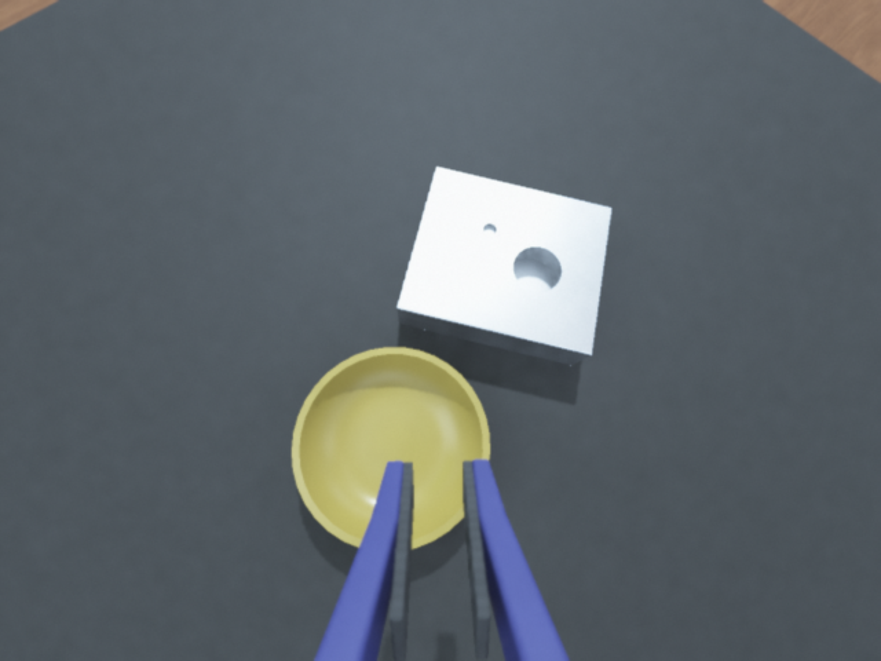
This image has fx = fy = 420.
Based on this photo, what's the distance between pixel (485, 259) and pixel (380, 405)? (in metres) 0.08 metres.
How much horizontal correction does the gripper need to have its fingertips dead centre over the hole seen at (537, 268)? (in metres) 0.10 metres.
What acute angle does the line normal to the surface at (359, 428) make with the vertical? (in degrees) 0°.
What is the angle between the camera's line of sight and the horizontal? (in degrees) 74°.
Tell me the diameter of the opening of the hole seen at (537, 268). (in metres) 0.02 metres.
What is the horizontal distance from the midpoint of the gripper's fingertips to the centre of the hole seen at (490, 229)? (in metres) 0.11 metres.
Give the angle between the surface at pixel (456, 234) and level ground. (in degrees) 0°.
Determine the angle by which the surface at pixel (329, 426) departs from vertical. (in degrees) 49°.
